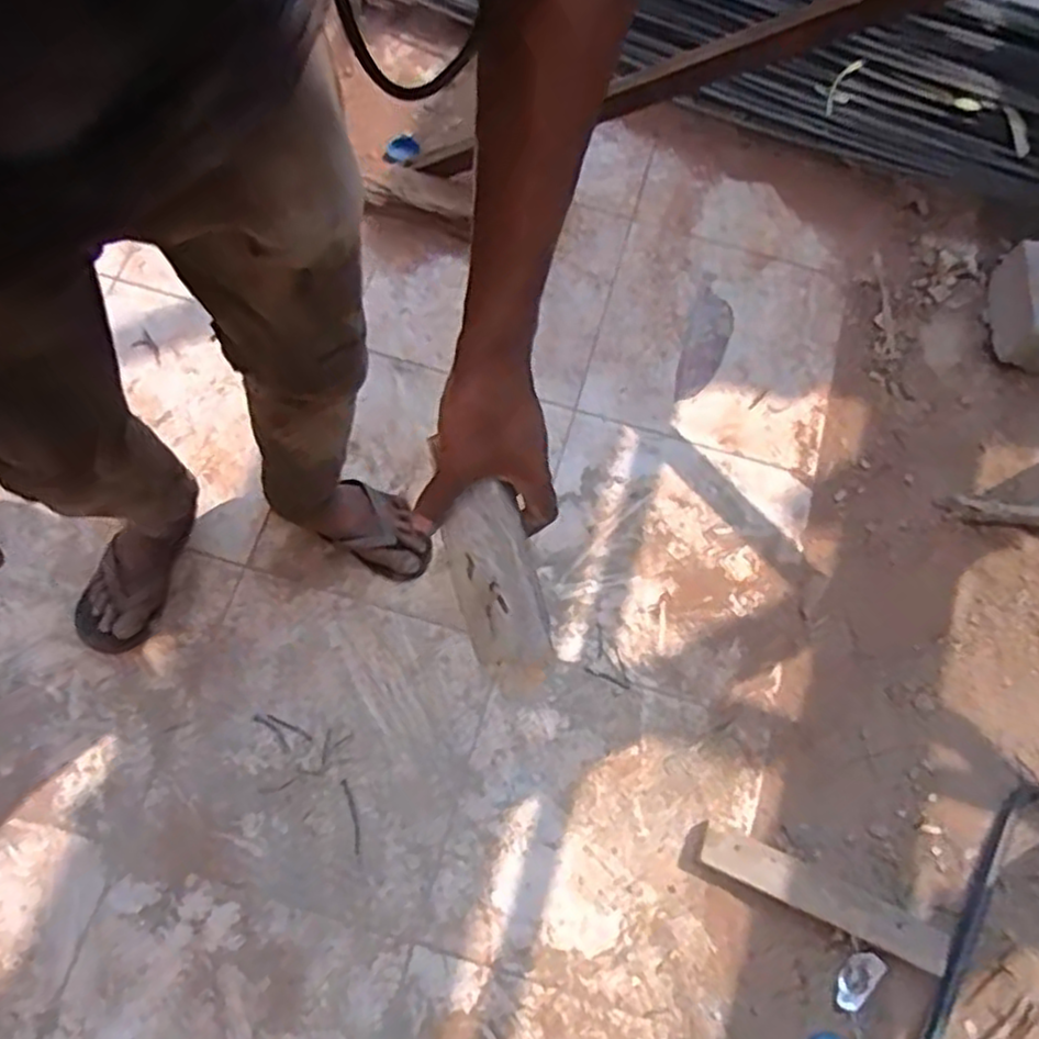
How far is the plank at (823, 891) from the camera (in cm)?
101.5
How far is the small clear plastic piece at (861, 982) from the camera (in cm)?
100.4
